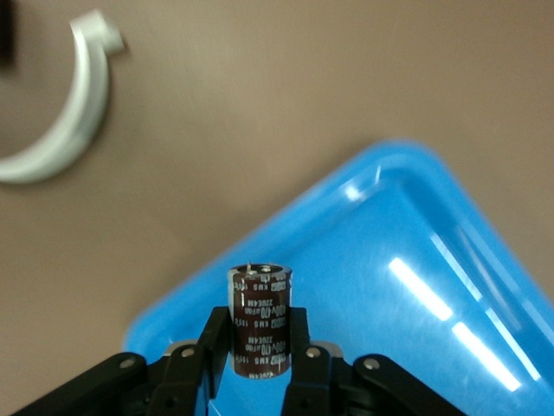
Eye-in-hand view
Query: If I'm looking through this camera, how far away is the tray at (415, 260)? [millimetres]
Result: Estimated at 243 mm.
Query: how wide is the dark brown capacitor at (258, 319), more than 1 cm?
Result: yes
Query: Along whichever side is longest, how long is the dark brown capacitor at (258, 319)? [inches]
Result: I make the dark brown capacitor at (258, 319) about 1.9 in.
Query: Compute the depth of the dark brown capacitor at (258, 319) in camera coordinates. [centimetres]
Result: Roughly 14.1 cm.
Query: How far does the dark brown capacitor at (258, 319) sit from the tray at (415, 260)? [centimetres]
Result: That's roughly 14.9 cm.
